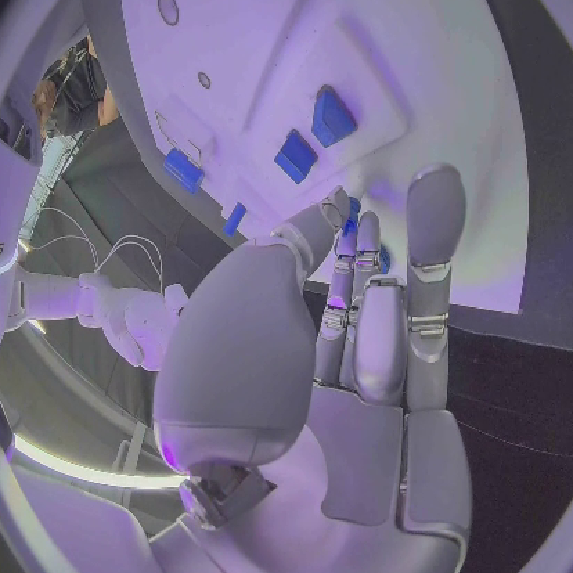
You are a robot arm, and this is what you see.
Straight-line distance, point x=263, y=180 to point x=183, y=213? Taking depth into account, point x=263, y=180 and point x=183, y=213 are 1288 millimeters apart.
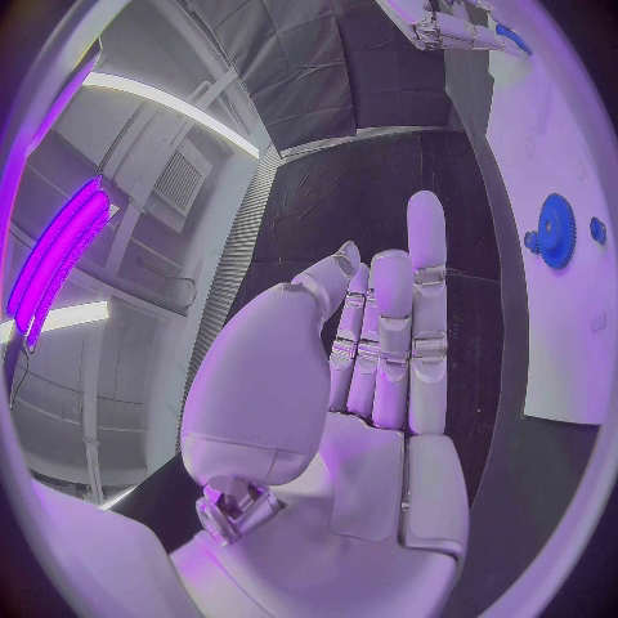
Straight-line distance, point x=200, y=277 to point x=202, y=191? Taking depth into account, point x=200, y=277 and point x=202, y=191 are 985 millimeters apart.
